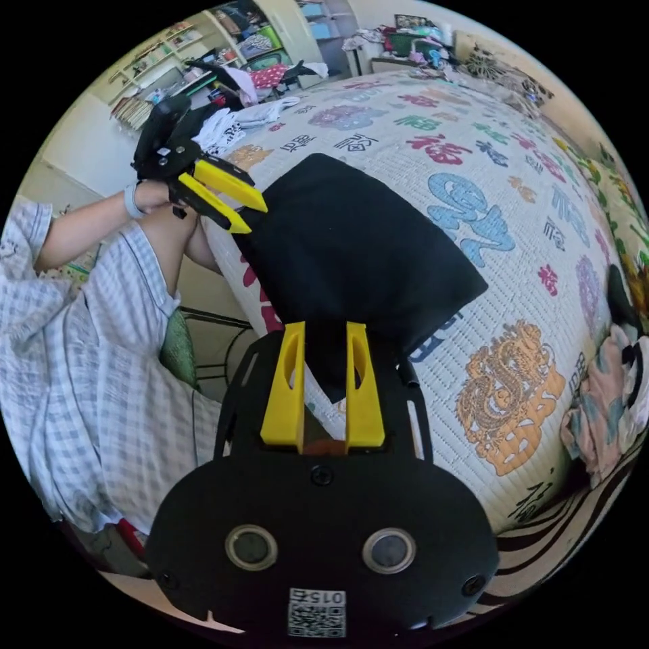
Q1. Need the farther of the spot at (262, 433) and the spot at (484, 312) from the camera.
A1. The spot at (484, 312).

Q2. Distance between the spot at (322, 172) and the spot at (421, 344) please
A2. Approximately 10.3 inches.

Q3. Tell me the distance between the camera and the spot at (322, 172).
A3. Approximately 8.5 inches.

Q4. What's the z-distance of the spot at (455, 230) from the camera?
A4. Approximately 7.1 inches.

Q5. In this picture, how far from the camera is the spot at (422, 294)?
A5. Approximately 6.5 inches.

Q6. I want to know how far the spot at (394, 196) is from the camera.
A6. Approximately 7.2 inches.

